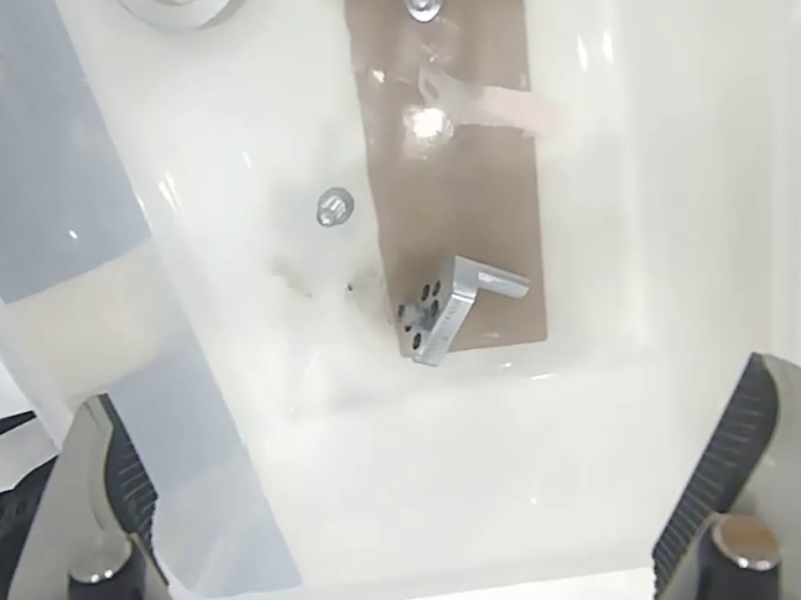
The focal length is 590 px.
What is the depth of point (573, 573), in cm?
32.1
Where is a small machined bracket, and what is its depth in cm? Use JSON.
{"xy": [450, 308], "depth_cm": 21.9}
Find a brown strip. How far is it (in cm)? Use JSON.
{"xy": [443, 46], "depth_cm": 19.8}
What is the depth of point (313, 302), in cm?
24.5
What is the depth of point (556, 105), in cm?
20.6
